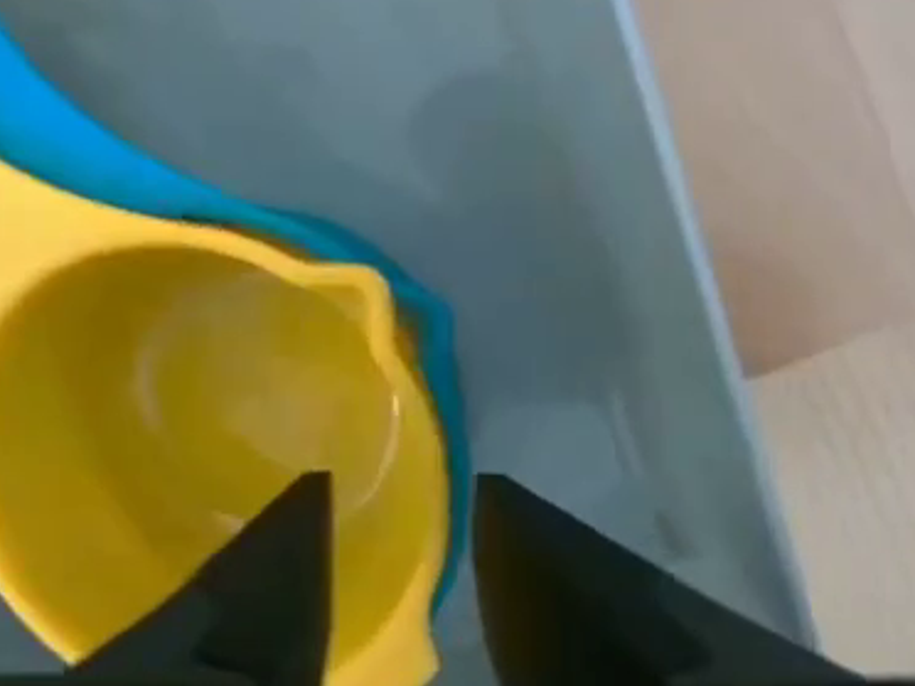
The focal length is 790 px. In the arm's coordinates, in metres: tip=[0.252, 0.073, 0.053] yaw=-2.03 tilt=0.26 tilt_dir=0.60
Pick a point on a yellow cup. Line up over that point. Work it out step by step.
Yellow cup: at (146, 367)
Spot straight below the gripper: (424, 499)
Gap right in the picture ≈ -0.058 m
Gap up in the picture ≈ 0.008 m
Picture right, in the arm's axes = (cos(yaw), sin(yaw)) = (cos(-2.03), sin(-2.03)) = (-0.443, -0.896)
Picture up, in the arm's axes = (-sin(yaw), cos(yaw)) = (0.896, -0.443)
Move = gap right · picture right + gap up · picture up = -0.058 · (-0.443, -0.896) + 0.008 · (0.896, -0.443) = (0.033, 0.048) m
New position = tip + move = (0.252, 0.073) + (0.033, 0.048) = (0.285, 0.121) m
Length of the move = √(0.033² + 0.048²) = 0.058 m
Lined up to begin with (within 0.02 m)? 0.058 ≥ 0.02, so no
